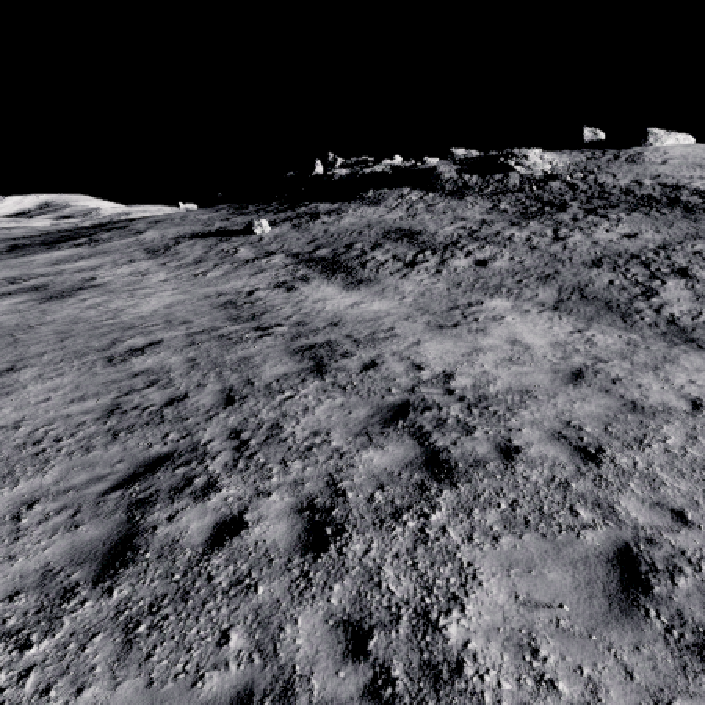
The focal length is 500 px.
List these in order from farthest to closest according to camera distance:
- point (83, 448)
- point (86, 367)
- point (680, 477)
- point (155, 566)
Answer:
point (86, 367) > point (83, 448) > point (680, 477) > point (155, 566)

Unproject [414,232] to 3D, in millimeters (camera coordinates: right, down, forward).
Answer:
(3628, -7328, 30010)

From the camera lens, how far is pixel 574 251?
22.5 metres

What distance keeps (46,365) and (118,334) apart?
8.68ft

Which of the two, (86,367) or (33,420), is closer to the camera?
(33,420)

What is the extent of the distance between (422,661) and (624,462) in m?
4.43

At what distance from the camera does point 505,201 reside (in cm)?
3860

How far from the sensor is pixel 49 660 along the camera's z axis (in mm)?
4278

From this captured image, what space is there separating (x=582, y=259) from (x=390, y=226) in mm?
14366

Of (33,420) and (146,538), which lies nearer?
(146,538)

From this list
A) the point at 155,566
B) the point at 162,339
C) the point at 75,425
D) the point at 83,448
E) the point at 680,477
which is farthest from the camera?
the point at 162,339

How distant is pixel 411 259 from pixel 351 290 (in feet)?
18.5

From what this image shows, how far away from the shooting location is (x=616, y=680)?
172 inches

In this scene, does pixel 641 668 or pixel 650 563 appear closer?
pixel 641 668

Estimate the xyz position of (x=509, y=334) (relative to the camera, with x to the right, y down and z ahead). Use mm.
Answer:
(4058, -550, 13564)

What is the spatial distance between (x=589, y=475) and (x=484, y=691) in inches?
145

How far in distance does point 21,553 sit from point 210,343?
7644 mm

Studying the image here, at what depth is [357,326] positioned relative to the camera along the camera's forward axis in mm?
14289

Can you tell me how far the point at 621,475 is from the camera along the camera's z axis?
7.07 meters

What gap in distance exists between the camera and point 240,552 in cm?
553

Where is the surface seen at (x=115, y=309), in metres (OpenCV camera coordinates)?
(-8.34, -1.54, 16.81)

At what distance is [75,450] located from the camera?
7588mm

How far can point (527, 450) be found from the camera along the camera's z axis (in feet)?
25.1
